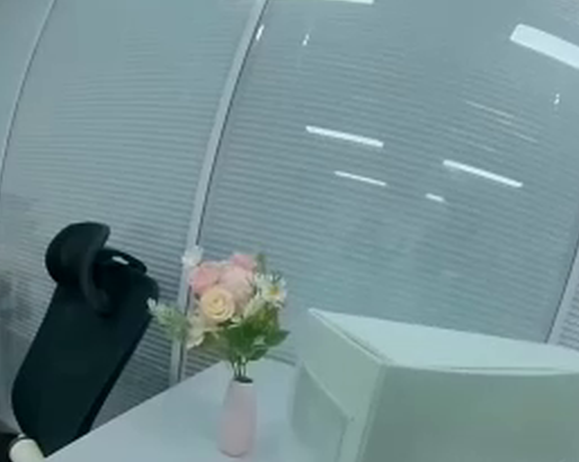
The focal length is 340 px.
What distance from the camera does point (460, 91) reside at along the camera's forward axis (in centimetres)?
97.9

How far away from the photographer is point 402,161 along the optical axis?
3.273ft

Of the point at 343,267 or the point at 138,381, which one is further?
the point at 138,381

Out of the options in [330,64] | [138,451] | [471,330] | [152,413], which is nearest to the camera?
[138,451]

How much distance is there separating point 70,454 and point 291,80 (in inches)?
43.19

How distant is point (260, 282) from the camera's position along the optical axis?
43.0 centimetres

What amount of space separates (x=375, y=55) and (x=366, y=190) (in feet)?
1.43

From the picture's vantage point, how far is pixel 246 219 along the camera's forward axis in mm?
1103

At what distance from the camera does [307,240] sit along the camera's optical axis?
3.425ft

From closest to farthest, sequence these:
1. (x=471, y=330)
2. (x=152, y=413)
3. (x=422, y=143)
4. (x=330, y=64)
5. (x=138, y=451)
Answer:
(x=138, y=451)
(x=152, y=413)
(x=471, y=330)
(x=422, y=143)
(x=330, y=64)

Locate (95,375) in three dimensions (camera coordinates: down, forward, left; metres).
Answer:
(0.284, 0.699, 0.443)

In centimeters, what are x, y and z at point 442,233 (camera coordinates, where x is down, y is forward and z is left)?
(-1.1, 93.9, -43.2)

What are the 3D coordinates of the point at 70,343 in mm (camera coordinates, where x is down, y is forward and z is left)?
(245, 818, 570)

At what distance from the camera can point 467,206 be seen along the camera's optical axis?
36.63 inches

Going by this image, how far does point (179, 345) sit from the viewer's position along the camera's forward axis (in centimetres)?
111.3

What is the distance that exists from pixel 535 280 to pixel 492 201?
27.0 centimetres

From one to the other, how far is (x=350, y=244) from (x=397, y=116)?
409mm

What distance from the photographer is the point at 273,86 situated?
1.14 meters

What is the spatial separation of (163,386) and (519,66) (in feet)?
5.14

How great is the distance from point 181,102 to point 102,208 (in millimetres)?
456

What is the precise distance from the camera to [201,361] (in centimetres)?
109.7

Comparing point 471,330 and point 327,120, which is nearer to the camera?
point 471,330

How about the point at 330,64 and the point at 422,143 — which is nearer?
the point at 422,143
